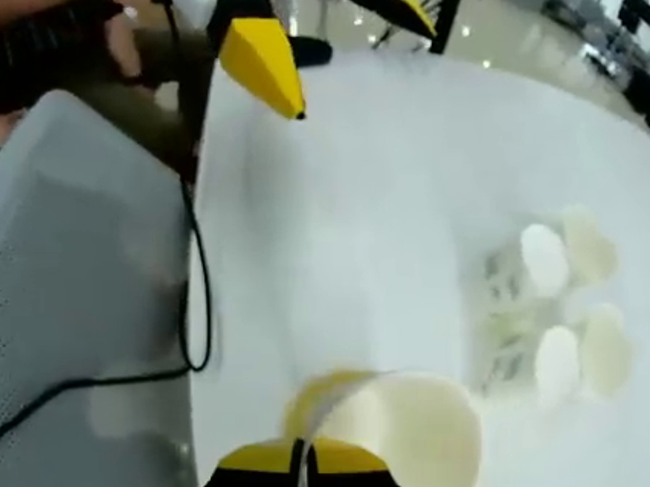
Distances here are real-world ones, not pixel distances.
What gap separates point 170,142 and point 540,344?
941mm

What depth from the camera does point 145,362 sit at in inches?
8.33

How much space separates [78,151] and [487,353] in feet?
1.114

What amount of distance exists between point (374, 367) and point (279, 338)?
7.4 centimetres

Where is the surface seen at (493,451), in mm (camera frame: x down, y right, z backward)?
(161, 144, -199)

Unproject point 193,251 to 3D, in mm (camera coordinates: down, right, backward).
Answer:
(4, -112, -262)

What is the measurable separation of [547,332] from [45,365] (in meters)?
0.313

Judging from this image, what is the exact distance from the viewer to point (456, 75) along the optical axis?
1.361 ft

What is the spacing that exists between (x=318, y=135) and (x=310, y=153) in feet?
0.093

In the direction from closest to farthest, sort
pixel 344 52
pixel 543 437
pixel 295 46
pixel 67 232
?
1. pixel 67 232
2. pixel 543 437
3. pixel 295 46
4. pixel 344 52

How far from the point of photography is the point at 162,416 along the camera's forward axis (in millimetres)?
208

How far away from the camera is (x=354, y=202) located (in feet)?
0.954

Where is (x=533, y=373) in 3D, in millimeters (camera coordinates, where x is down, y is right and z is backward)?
(72, 130, -157)

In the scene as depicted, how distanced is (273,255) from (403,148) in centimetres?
17.9

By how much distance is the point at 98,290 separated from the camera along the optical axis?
0.611ft

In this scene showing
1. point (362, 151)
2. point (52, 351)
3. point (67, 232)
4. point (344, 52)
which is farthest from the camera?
point (344, 52)

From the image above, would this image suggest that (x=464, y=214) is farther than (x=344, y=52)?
No

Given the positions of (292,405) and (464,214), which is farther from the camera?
(464,214)

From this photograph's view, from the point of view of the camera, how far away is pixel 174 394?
22.7 centimetres

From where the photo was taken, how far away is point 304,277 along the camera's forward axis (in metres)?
0.255

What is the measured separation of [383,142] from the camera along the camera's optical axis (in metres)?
0.329

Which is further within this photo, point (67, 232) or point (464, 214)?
point (464, 214)

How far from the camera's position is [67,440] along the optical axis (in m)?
0.127
